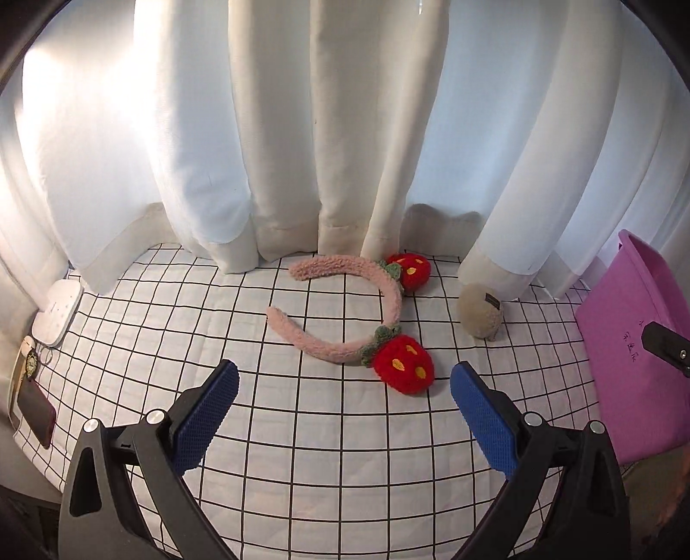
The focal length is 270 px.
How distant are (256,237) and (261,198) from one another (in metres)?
0.073

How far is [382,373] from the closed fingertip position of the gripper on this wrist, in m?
0.149

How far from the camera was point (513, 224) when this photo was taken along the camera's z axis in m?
0.264

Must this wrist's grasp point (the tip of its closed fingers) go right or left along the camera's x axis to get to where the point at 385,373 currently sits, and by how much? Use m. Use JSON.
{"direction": "right", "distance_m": 0.043}

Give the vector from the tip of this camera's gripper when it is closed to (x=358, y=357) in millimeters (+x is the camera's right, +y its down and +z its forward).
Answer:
(16, 40, 146)

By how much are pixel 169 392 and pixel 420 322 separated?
0.325 meters

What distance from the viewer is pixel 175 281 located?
342 mm

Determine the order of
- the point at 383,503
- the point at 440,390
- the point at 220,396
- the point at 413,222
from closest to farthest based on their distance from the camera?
the point at 220,396
the point at 383,503
the point at 440,390
the point at 413,222

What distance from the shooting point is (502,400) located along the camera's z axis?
2.97 inches

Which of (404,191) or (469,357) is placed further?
(469,357)

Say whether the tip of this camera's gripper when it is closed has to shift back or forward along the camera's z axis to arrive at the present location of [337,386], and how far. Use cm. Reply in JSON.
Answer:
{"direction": "forward", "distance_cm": 14.4}

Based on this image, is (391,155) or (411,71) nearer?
(411,71)

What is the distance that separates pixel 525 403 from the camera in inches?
10.25

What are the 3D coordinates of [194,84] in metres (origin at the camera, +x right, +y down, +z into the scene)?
(-0.136, -0.184, 0.157)

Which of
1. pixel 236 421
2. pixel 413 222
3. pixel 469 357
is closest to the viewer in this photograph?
pixel 236 421

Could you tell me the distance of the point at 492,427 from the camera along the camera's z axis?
7.0 centimetres

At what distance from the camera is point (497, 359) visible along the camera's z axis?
0.301 metres

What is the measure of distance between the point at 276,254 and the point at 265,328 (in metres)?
0.117

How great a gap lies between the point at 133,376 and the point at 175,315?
0.107 metres

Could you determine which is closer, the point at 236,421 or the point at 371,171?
the point at 236,421

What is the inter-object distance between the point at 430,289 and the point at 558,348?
244 mm

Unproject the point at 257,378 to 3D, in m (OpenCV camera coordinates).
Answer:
(-0.097, 0.101, 0.271)

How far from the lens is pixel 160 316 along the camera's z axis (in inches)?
12.03

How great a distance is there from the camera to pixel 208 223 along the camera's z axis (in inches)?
11.05

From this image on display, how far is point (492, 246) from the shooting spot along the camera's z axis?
0.304 meters

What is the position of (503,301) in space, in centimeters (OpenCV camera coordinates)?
(25.0, 2.2, 36.3)

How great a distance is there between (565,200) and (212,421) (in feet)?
1.159
